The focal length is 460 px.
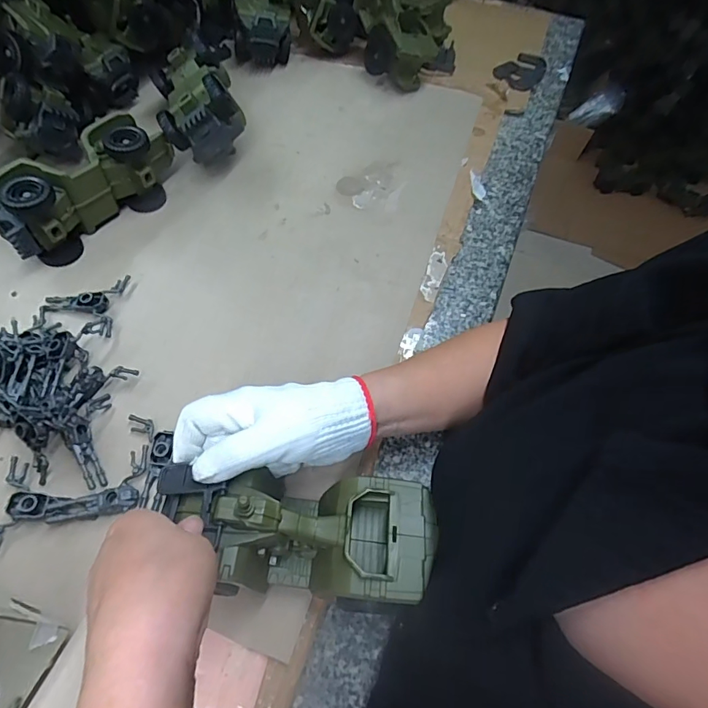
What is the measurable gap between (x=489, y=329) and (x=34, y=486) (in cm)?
39.4

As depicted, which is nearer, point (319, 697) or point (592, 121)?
point (319, 697)

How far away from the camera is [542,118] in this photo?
27.26 inches

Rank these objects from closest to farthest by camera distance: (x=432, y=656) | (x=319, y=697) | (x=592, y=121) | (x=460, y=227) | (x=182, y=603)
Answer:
(x=182, y=603), (x=432, y=656), (x=319, y=697), (x=460, y=227), (x=592, y=121)

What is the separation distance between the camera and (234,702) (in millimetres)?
294

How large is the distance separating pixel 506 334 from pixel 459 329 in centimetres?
9.8

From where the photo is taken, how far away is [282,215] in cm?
53.2

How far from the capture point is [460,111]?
0.673 meters

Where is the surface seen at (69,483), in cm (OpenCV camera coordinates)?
(-22.9, 10.4, 35.6)

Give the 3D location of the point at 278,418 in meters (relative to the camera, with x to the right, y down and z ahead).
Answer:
(-0.050, 0.043, 0.298)

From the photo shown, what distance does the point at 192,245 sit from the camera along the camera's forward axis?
1.623 feet

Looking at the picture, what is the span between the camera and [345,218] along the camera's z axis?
1.768ft

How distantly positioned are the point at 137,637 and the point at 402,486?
18.9cm

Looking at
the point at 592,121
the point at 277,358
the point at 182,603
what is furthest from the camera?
the point at 592,121

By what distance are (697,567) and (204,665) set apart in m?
0.297

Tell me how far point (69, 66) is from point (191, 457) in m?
0.532

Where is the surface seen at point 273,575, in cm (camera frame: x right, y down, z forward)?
(-5.6, 15.3, 31.2)

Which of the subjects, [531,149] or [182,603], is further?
[531,149]

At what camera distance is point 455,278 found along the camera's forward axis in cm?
51.3

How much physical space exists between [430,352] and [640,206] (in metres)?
1.758

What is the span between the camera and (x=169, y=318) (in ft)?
1.461

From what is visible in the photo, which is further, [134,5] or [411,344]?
[134,5]

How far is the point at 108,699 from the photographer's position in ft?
0.506
